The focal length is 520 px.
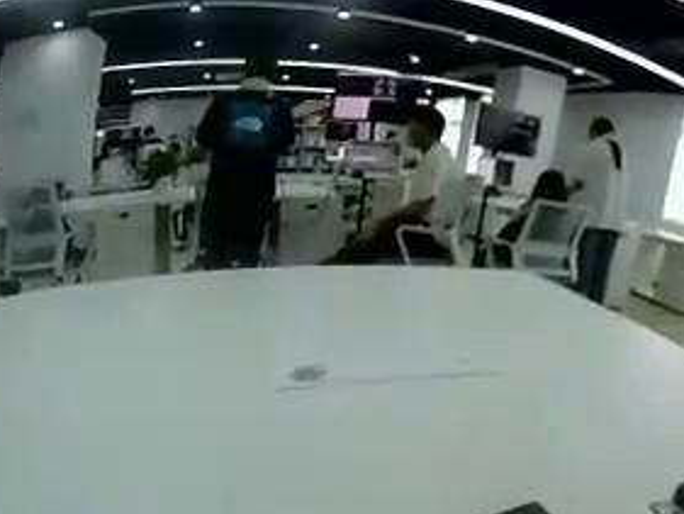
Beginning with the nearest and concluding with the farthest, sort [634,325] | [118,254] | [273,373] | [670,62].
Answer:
[273,373], [634,325], [118,254], [670,62]

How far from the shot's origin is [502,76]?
22.352 feet

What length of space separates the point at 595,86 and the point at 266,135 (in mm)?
5789

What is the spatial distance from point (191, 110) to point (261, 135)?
4574 mm

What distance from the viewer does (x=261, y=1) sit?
5.312m

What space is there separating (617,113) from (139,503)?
7.234 metres

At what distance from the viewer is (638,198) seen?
5.654 m

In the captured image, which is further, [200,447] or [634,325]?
[634,325]

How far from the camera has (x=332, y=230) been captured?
3633 millimetres

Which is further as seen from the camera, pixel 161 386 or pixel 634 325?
pixel 634 325

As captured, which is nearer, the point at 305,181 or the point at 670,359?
the point at 670,359

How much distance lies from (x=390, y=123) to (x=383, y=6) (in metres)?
2.510

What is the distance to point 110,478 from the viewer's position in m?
0.390

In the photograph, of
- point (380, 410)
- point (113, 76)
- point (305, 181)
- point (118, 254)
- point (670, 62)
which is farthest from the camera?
point (113, 76)

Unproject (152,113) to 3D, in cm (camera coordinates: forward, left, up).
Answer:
(648.9, 258.8, 202.9)

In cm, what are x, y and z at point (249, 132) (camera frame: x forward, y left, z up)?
(254.6, 48.2, 63.4)

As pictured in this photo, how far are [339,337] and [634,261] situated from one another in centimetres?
453.6

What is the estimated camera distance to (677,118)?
5.269 m

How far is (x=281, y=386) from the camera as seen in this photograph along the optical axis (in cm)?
57.4

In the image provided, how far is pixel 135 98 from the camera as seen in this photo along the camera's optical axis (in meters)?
6.379

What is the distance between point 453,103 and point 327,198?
13.664 ft

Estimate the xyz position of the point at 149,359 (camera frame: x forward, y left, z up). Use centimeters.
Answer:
(64.7, 25.7, -11.4)

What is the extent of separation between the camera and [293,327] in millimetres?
772
